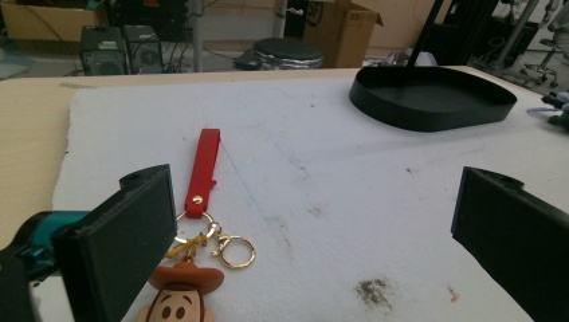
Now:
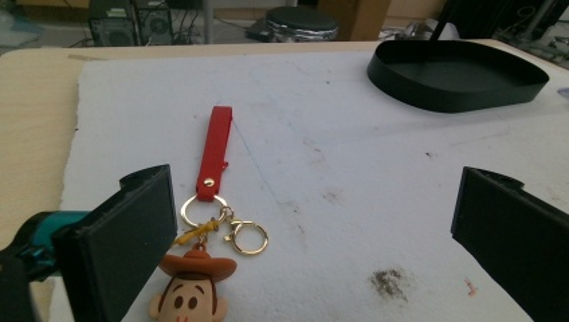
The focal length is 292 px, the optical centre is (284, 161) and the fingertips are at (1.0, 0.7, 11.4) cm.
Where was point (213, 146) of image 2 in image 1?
[202, 166]
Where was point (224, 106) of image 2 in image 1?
[213, 129]
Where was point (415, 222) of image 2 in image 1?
[398, 233]
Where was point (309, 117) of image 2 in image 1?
[294, 138]
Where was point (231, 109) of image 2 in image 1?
[219, 131]
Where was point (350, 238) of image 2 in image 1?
[336, 250]
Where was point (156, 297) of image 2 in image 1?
[144, 309]
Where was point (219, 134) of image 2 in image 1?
[207, 155]
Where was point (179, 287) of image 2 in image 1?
[166, 298]
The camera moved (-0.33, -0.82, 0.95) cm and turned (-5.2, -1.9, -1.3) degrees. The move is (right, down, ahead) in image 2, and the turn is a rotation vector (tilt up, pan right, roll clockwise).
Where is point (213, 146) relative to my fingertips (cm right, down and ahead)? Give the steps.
Same point in image 1: (202, 166)
Lens distortion: small
With the camera's turn undone = (202, 166) rotated by (5.2, 1.9, 1.3) degrees = (212, 138)
Disparity in y = 138 - 146 = -8 px, too small to triangulate
Estimated depth ≈ 23.9 cm
Right of the camera = (x - centre x) · depth / focal length = (213 - 284) · 23.9 / 292 = -5.8 cm
Down from the camera = (y - centre y) · depth / focal length = (146 - 161) · 23.9 / 292 = -1.2 cm
From the fingertips = (right, down, depth) - fingertips = (-5.8, -1.2, 23.9) - (1.0, 0.7, 11.4) = (-6.8, -1.9, 12.5) cm
Between the fingers? no
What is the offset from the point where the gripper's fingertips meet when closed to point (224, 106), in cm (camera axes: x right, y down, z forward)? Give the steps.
Same point in image 1: (213, 129)
Lens distortion: small
With the camera's turn undone = (213, 129) rotated by (5.2, 1.9, 1.3) degrees = (223, 101)
Disparity in y = 101 - 106 = -5 px, too small to triangulate
Estimated depth ≈ 27.8 cm
Right of the camera = (x - centre x) · depth / focal length = (224 - 284) · 27.8 / 292 = -5.7 cm
Down from the camera = (y - centre y) · depth / focal length = (106 - 161) · 27.8 / 292 = -5.2 cm
From the fingertips = (right, down, depth) - fingertips = (-5.7, -5.2, 27.8) - (1.0, 0.7, 11.4) = (-6.7, -5.9, 16.4) cm
Between the fingers? no
